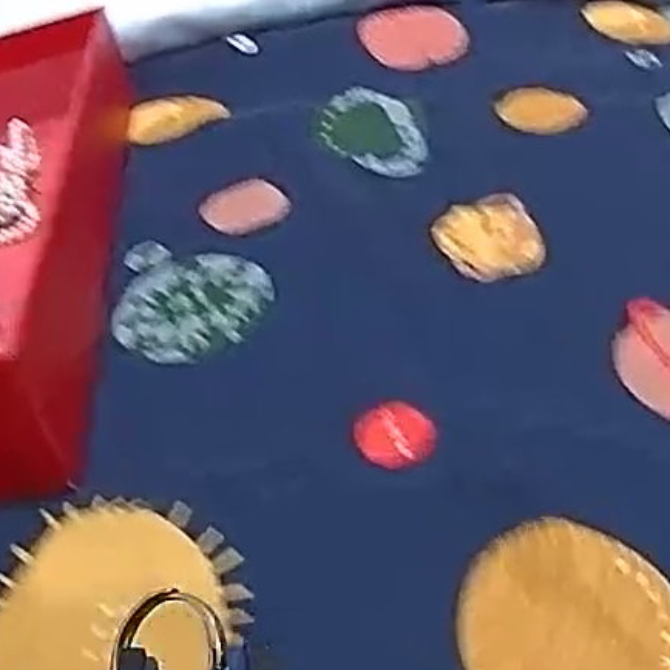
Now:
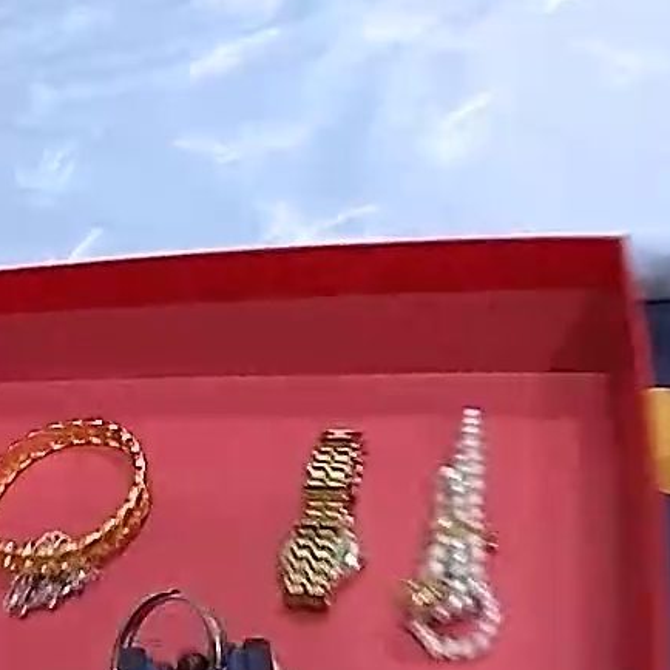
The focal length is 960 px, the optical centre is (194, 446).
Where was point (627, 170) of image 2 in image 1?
out of view
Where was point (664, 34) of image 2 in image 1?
out of view
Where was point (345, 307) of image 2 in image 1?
out of view
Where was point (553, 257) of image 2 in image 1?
[63, 27]
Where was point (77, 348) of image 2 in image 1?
out of view
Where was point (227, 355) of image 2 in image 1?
out of view
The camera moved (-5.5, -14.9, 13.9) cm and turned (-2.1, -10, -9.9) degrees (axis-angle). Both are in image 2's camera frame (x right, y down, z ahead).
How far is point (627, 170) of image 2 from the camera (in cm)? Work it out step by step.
Match in image 1: out of view, so can't triangulate
Depth by eye: about 28.9 cm
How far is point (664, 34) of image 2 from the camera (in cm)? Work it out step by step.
Match in image 1: out of view, so can't triangulate
Depth by eye: about 35.3 cm
